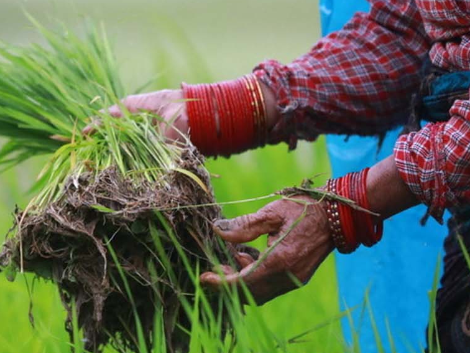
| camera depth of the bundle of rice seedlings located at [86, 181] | 5 feet |
